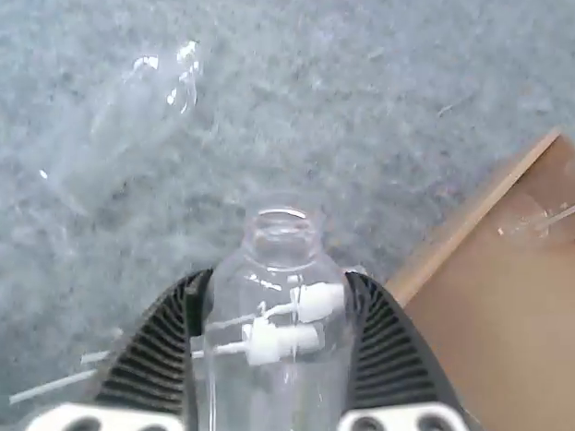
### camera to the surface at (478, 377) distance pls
9.0 in

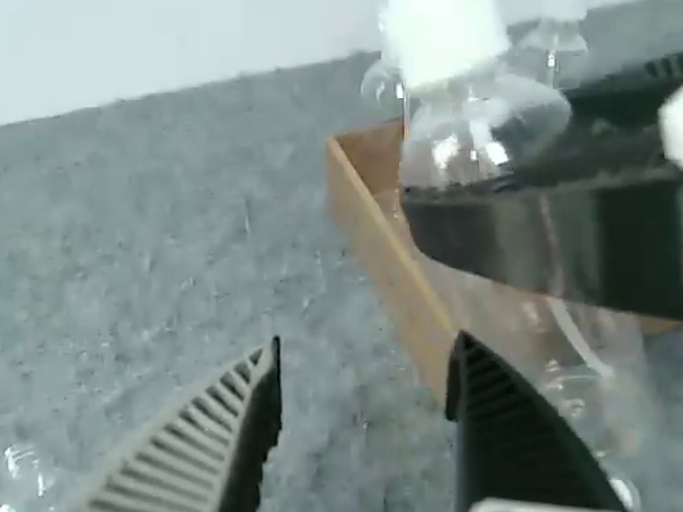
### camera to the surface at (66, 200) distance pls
14.7 in

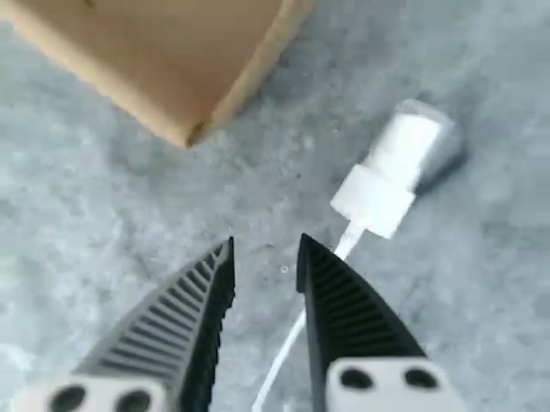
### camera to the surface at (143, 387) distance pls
2.8 in

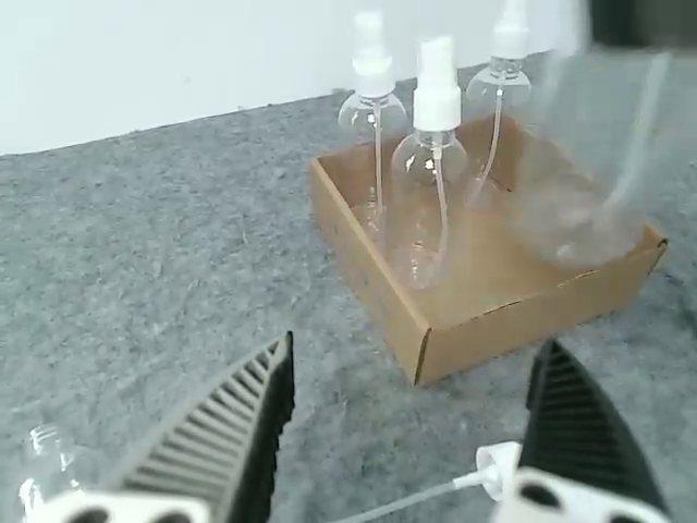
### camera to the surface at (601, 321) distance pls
11.4 in

